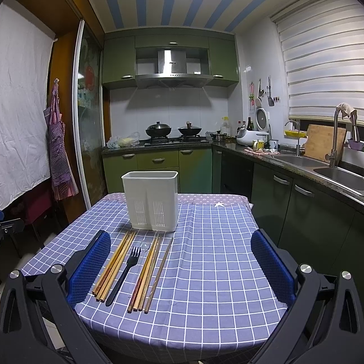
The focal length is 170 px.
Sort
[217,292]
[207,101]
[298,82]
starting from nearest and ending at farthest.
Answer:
[217,292] → [298,82] → [207,101]

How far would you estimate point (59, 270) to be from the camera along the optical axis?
0.194 feet

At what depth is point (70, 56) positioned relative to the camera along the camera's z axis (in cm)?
98.0

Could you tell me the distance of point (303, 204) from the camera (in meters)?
0.683

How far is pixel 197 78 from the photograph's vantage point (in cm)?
181.2

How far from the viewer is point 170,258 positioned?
366 millimetres

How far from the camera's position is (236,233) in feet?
1.462

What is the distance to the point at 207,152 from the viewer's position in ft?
6.522

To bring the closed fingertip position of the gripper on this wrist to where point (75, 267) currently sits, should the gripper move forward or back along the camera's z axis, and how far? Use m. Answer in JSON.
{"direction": "back", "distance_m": 0.061}

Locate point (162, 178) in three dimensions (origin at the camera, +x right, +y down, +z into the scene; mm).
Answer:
(-46, -9, 418)

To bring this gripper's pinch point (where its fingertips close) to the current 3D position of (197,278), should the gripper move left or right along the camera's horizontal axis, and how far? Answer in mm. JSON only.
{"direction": "right", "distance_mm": 33}

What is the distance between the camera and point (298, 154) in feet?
3.784

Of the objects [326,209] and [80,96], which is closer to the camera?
[326,209]

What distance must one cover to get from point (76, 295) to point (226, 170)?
167.3 cm

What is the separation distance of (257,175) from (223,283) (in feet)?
3.180

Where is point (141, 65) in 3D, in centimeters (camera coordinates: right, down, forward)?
(-58.0, -168.8, 202.4)

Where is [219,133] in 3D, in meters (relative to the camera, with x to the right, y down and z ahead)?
(0.486, -0.631, 2.150)

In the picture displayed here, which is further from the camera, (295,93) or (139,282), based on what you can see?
(295,93)

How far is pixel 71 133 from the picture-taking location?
47.17 inches

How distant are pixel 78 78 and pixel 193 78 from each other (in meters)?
1.313

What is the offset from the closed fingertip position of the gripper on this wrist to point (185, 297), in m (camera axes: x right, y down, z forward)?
(0.010, 0.169, 0.131)

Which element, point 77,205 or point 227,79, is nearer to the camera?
point 77,205

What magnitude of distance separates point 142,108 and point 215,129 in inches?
43.58

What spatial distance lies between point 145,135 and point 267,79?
1.742 m

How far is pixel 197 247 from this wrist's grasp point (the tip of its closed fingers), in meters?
0.302

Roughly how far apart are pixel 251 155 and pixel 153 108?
163.2 cm

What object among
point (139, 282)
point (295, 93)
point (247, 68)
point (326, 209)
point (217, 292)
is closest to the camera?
point (217, 292)
